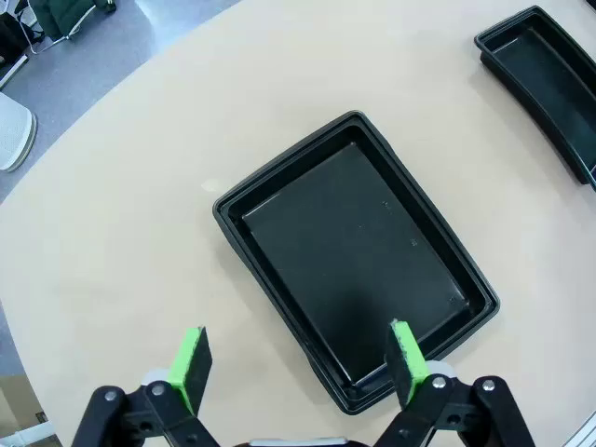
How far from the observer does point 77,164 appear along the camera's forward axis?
1.029 ft

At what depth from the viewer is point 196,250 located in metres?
0.278

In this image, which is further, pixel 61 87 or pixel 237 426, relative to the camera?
pixel 61 87

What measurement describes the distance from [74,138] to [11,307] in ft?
0.733

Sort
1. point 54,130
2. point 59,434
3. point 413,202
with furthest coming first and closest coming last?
point 54,130, point 59,434, point 413,202

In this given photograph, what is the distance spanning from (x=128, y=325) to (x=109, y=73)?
1.650 metres

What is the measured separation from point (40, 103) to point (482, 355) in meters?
2.220

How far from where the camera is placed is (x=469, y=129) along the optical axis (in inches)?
10.53

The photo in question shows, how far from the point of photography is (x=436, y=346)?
218mm

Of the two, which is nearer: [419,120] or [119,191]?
[419,120]

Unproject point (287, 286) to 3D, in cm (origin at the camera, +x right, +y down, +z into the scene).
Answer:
(-0.8, 4.5, 26.0)

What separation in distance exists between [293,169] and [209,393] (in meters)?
0.199

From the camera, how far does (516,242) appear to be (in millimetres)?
246

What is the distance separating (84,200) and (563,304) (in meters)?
0.479

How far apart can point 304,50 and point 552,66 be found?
0.282 m

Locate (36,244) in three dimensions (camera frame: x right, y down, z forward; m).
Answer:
(-0.301, 0.018, 0.304)

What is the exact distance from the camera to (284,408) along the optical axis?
0.246 metres

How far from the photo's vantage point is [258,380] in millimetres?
252

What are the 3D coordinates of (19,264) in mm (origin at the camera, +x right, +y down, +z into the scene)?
(-337, 43, 304)

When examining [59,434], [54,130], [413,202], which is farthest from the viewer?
[54,130]

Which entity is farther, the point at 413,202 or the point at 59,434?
the point at 59,434

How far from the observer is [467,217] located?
10.04 inches

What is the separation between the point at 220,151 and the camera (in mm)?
291
